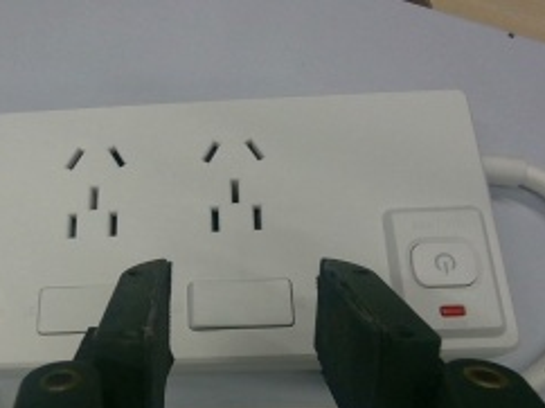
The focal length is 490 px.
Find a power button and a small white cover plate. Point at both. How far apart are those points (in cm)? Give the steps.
Power button: at (440, 262), depth ≈ 13.7 cm
Small white cover plate: at (242, 303), depth ≈ 13.9 cm
Gap across the image ≈ 5.7 cm
Depth gap = 13.9 − 13.7 = 0.2 cm
Straight-line distance = √(gap across the image² + depth gap²) = √(5.7² + 0.2²) = 5.7 cm
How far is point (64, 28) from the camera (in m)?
0.207
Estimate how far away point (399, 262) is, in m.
0.138
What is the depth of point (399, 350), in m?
0.072
